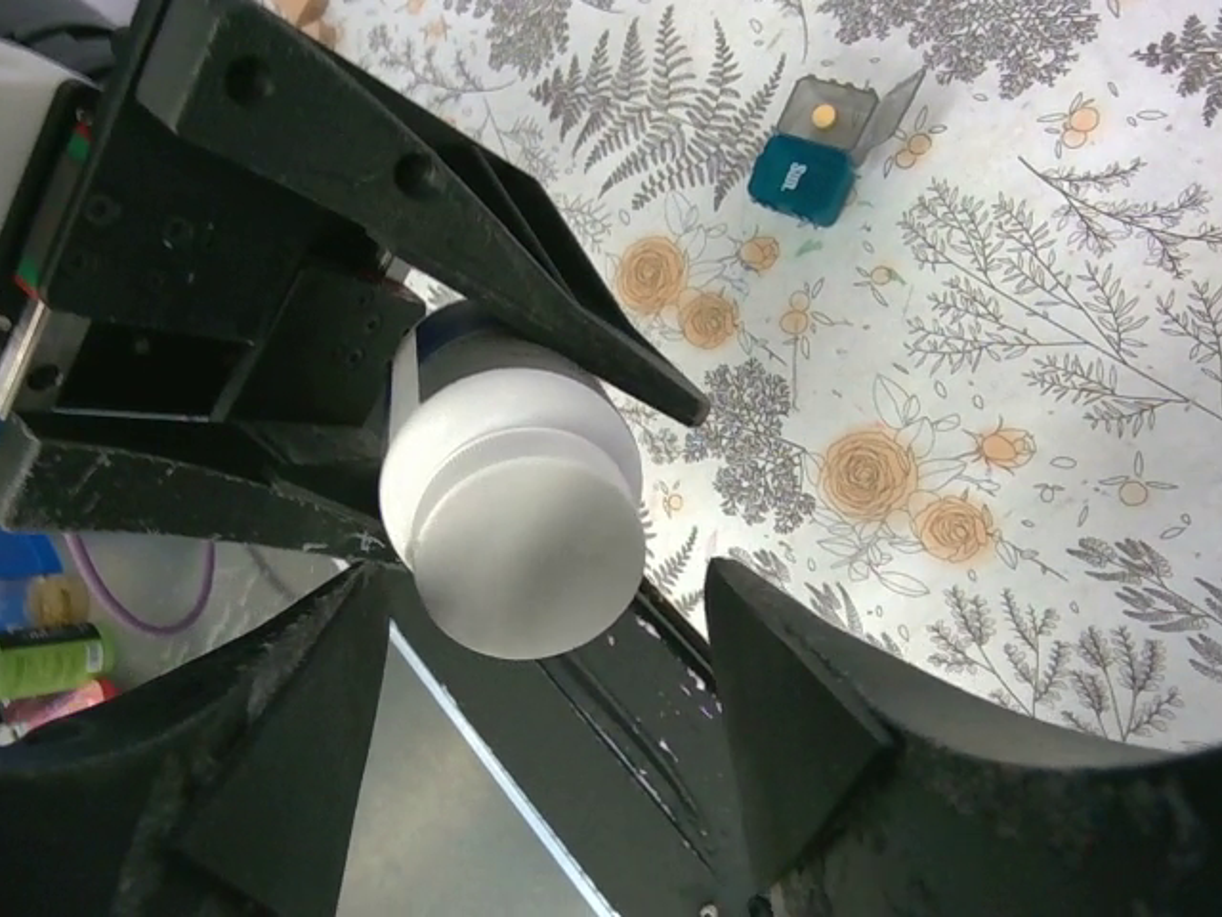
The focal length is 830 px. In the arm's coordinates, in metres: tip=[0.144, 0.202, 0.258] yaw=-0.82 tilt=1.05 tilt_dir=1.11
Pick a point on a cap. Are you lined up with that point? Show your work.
Cap: pixel (522, 554)
Spot straight below the gripper: (545, 569)
Error right in the picture ~ 0.004 m
Error up in the picture ~ 0.003 m
Picture right, in the arm's axes = (cos(yaw), sin(yaw)) = (cos(-0.82), sin(-0.82)) = (0.682, -0.731)
Picture up, in the arm's axes = (-sin(yaw), cos(yaw)) = (0.731, 0.682)
Move = error right * picture right + error up * picture up = 0.004 * (0.682, -0.731) + 0.003 * (0.731, 0.682) = (0.005, -0.001) m
Goal = tip + move = (0.144, 0.202) + (0.005, -0.001) = (0.149, 0.201) m
Distance to move = sqrt(0.005**2 + (-0.001)**2) = 0.005 m
Lined up (within 0.02 m)? 0.005 < 0.02, so yes
